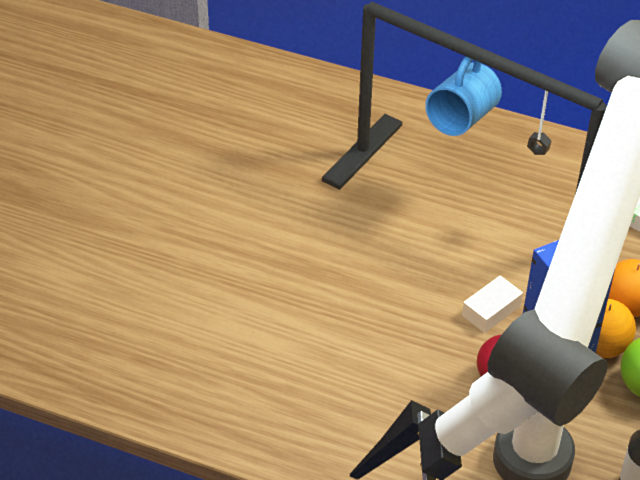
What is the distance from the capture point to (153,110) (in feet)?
7.076

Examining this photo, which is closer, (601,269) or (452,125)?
(601,269)

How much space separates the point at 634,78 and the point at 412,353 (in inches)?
23.58

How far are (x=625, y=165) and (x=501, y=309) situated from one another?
0.572m

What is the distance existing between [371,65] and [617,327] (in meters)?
0.474

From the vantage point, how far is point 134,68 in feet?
7.285

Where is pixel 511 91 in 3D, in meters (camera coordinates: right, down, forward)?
(0.451, -0.350, 3.539)

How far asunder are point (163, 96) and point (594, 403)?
0.783 metres

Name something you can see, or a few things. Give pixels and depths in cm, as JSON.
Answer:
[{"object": "nut", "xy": [536, 147], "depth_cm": 190.5}, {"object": "mug", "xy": [473, 92], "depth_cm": 188.0}]

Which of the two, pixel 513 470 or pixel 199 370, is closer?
pixel 513 470

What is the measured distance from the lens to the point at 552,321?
1.278 m

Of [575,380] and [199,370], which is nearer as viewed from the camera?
[575,380]

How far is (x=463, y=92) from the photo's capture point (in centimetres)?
187.0

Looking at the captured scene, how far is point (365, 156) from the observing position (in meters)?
2.079

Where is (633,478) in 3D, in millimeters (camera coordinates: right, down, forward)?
(351, 267, 1680)

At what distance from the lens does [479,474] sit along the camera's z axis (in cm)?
173.1

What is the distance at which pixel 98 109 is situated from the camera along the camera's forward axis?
2157 mm

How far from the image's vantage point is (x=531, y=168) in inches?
82.09
